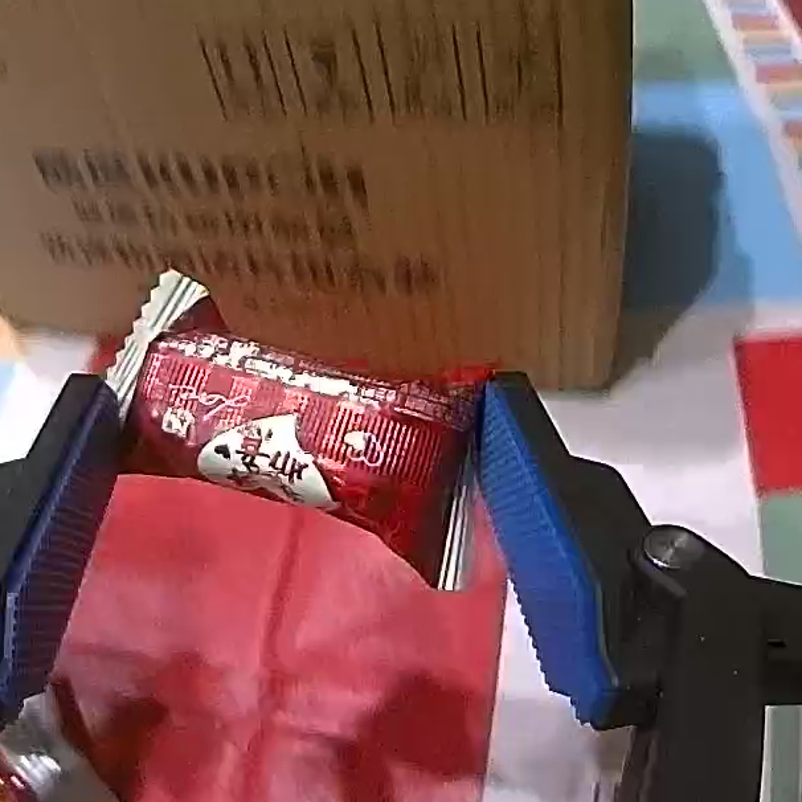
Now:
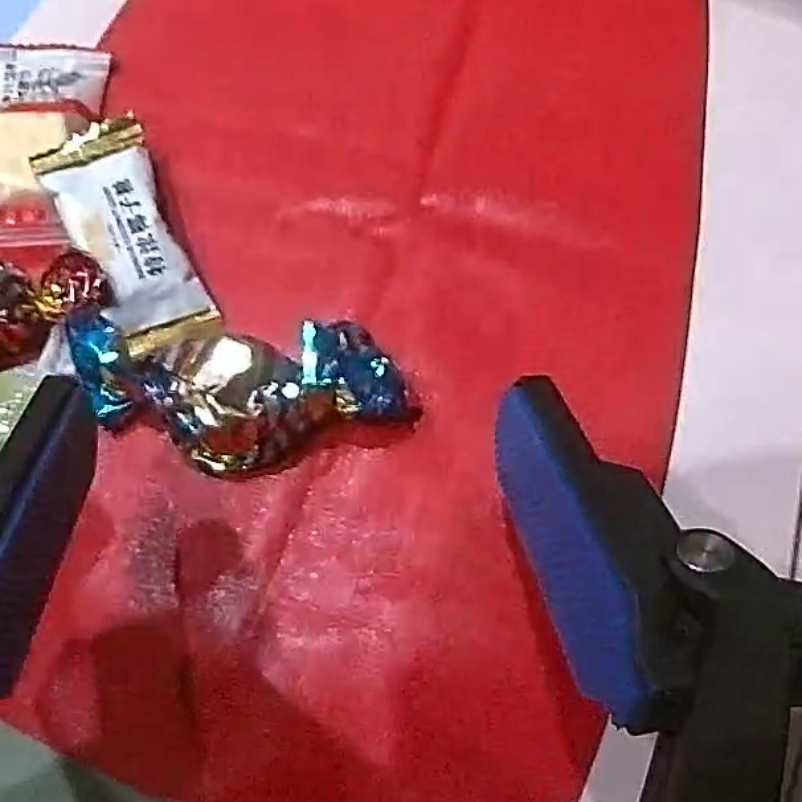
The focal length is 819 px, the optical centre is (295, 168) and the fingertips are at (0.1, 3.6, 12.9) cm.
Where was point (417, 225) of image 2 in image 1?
[267, 726]
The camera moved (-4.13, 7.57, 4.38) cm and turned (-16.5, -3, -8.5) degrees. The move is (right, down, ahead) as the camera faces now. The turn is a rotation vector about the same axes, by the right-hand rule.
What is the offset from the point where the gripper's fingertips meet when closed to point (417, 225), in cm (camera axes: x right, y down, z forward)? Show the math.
Same point in image 1: (267, 726)
Lens distortion: too large to triangulate
Depth ≈ 16.9 cm
Right of the camera = (x - centre x) · depth / focal length = (417 - 295) · 16.9 / 819 = 2.5 cm
Down from the camera = (y - centre y) · depth / focal length = (225 - 168) · 16.9 / 819 = 1.2 cm
From the fingertips = (right, down, depth) - fingertips = (2.5, 1.2, 16.9) - (0.1, 3.6, 12.9) = (2.4, -2.4, 4.0) cm
Between the fingers? no
